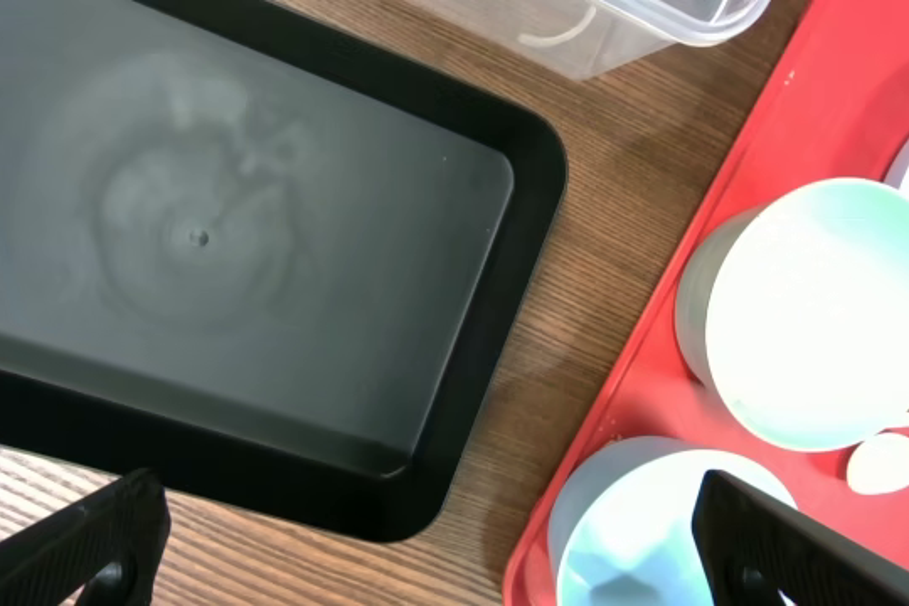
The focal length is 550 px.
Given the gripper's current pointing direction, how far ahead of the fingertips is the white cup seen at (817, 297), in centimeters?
Around 18.0 cm forward.
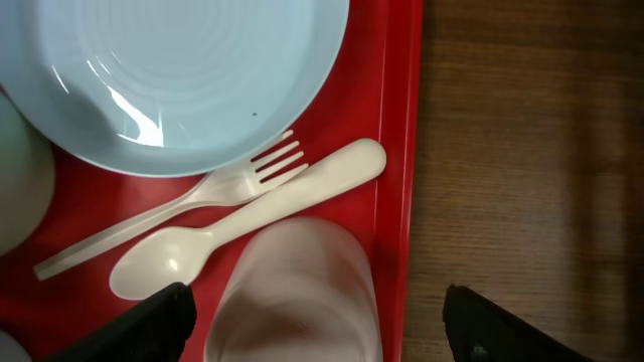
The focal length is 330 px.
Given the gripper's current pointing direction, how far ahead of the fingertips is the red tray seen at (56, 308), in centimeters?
Around 6.4 cm forward.
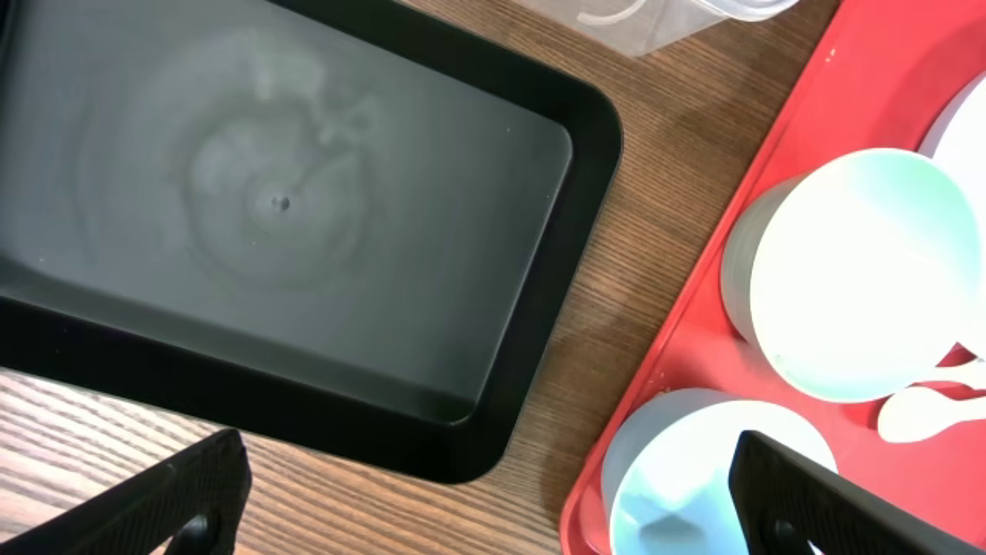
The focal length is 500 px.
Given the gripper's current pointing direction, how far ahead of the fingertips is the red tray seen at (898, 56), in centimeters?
Around 21.8 cm forward.
